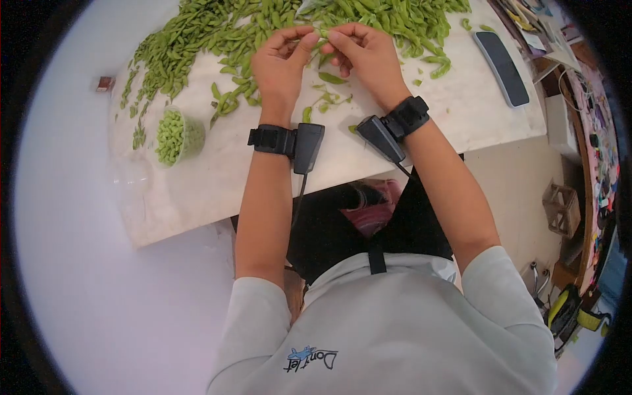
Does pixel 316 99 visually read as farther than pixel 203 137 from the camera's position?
No

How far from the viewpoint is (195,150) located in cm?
29.9

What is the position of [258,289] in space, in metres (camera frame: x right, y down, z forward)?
(-0.089, 0.111, 0.245)

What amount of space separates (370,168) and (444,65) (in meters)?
0.22

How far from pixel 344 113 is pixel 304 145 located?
80 mm

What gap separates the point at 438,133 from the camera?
0.21 m

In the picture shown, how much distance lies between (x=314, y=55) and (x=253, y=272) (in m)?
0.34

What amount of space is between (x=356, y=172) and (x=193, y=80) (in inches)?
14.94

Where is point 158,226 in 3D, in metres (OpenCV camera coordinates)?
(-0.437, 0.051, 0.396)

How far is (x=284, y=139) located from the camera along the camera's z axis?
24.6 cm

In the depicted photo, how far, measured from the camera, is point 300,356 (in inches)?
7.84

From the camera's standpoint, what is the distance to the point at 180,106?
305 millimetres

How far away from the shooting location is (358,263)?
412 mm

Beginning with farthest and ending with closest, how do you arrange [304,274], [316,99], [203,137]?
1. [304,274]
2. [203,137]
3. [316,99]

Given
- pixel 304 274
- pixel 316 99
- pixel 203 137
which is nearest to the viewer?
pixel 316 99

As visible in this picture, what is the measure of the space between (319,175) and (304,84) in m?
0.14

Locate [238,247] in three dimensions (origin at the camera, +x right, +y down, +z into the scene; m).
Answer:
(-0.124, 0.058, 0.272)

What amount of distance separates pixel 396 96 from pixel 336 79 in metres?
0.10

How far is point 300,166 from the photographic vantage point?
0.26 m

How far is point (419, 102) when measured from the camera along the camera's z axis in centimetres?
20.0

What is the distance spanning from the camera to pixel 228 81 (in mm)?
278
